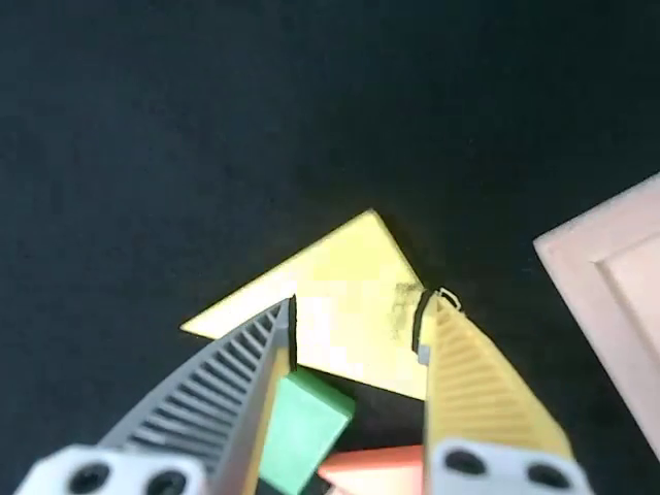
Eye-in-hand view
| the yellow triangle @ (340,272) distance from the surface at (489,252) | 41 millimeters |
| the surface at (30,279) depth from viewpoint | 155 millimeters |
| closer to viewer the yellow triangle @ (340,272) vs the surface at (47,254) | the yellow triangle @ (340,272) |
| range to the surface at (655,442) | 120 millimeters |
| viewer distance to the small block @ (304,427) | 134 millimeters |
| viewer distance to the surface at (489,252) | 126 millimeters |
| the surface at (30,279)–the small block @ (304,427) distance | 103 millimeters |
